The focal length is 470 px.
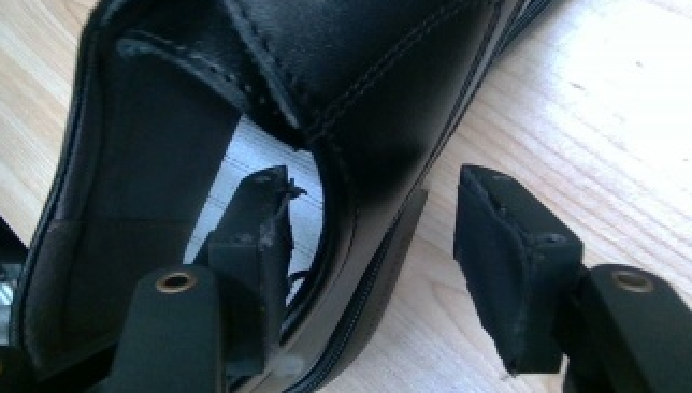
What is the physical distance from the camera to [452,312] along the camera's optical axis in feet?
0.536

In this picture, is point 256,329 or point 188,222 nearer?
point 256,329

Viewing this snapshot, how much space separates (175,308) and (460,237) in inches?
2.31

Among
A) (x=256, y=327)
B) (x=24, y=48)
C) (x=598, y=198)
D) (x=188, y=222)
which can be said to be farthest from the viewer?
(x=24, y=48)

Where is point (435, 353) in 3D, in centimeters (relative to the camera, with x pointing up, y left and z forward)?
(-5.5, -3.1, 16.6)

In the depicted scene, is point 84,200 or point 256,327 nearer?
point 256,327

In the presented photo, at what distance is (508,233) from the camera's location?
77mm

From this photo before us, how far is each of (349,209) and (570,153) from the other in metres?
0.106

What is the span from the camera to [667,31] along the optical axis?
13.7cm

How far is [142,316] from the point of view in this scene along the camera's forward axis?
0.062 meters

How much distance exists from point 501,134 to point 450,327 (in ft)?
0.225

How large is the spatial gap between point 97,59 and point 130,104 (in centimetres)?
2.1

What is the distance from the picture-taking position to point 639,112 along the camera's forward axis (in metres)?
0.140

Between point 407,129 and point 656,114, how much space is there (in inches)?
4.18

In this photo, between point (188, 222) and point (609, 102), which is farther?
point (188, 222)

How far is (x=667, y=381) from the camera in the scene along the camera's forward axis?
5.2 cm

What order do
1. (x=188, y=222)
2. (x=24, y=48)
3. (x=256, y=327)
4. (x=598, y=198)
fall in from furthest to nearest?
1. (x=24, y=48)
2. (x=188, y=222)
3. (x=598, y=198)
4. (x=256, y=327)

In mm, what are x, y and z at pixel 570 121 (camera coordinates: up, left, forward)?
(24, -71, 148)

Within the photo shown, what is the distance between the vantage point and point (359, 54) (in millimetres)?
76

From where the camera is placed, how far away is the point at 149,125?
134mm

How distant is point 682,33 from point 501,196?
9.8 cm

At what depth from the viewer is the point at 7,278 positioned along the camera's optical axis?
121.6 cm

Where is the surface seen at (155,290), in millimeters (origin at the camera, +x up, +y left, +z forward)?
(-13, 27, 67)
